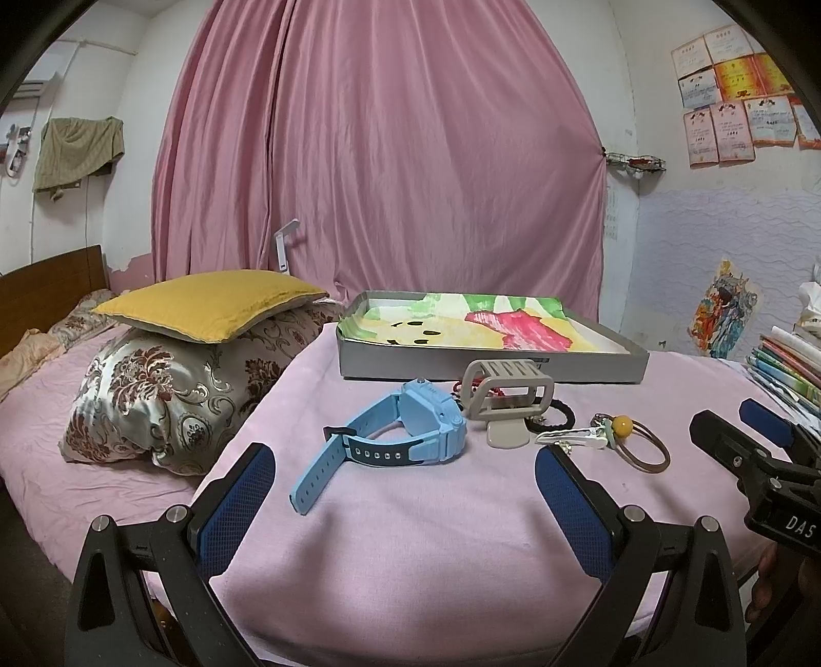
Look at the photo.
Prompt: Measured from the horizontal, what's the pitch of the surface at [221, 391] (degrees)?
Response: 37

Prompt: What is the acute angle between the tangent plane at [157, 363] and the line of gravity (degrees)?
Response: 71

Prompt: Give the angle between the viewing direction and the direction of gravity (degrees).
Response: 71

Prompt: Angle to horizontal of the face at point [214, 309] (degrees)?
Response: 12

